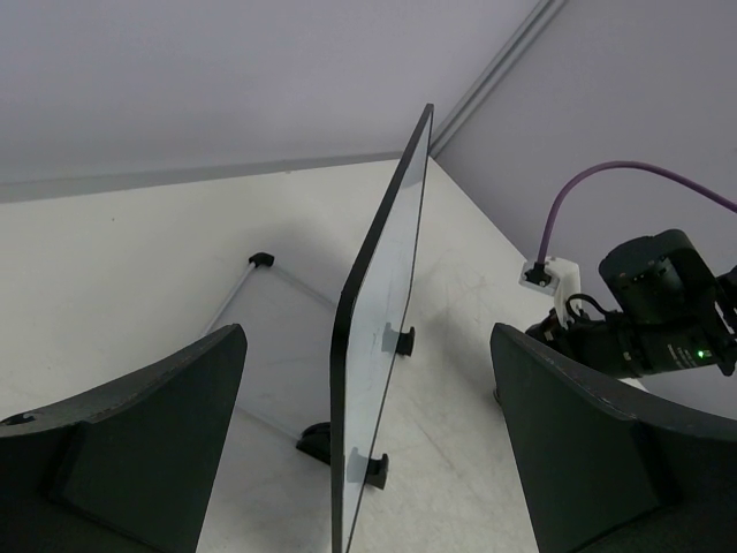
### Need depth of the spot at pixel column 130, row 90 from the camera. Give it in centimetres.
36.9 centimetres

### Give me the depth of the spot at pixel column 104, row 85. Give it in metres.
0.349 metres

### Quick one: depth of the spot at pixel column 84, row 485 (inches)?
2.6 inches

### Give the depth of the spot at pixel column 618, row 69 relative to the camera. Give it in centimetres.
71.7 centimetres

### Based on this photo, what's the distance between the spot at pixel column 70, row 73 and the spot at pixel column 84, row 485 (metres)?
0.362 metres

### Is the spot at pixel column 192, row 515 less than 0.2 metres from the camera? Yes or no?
yes

